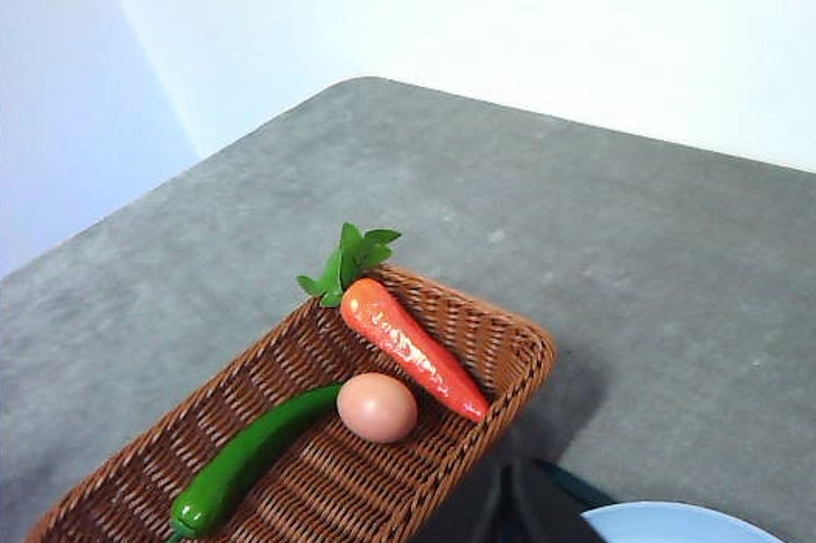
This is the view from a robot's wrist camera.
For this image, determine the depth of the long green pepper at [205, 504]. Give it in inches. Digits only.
16.3
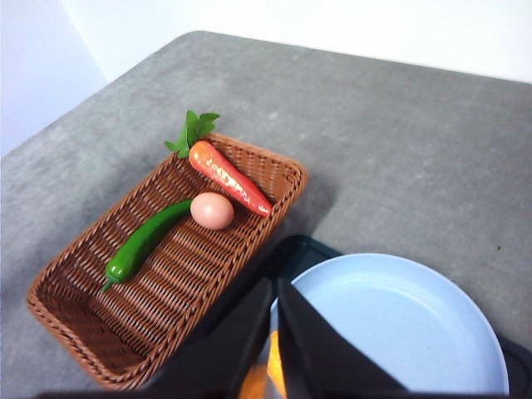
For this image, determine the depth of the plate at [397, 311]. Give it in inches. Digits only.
13.7
